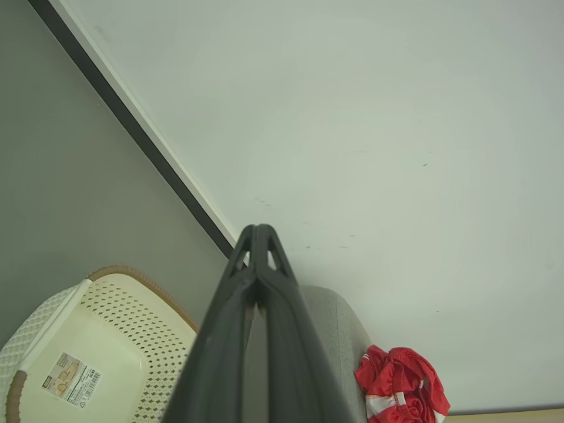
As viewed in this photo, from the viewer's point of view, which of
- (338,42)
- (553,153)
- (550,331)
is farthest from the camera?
(550,331)

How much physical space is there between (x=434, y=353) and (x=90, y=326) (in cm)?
112.9

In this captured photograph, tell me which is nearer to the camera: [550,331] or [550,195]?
[550,195]

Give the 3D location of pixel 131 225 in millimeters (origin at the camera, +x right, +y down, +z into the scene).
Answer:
(-325, 29, 582)

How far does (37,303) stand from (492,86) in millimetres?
853

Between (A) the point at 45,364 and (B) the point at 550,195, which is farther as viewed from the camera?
(B) the point at 550,195

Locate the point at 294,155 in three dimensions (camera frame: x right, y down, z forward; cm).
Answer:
(2.6, -12.5, 64.1)

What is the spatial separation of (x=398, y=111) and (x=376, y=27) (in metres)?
0.155

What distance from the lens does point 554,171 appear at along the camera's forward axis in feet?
2.062

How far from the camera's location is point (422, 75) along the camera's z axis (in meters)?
0.542

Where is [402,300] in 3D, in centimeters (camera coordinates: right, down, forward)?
(37.1, 27.6, 89.8)

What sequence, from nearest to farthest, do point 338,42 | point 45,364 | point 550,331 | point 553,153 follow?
point 45,364
point 338,42
point 553,153
point 550,331

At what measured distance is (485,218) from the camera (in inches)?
27.93

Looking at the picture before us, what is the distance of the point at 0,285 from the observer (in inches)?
13.41

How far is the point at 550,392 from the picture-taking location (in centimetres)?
117.5

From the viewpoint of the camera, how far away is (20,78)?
44.6cm

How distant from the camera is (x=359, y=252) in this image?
796 mm

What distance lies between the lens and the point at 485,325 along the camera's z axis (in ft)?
3.095

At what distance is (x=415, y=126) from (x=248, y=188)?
37.9 centimetres

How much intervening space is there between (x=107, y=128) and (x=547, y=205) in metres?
1.007

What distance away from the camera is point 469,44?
0.511m

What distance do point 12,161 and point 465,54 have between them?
0.780 metres
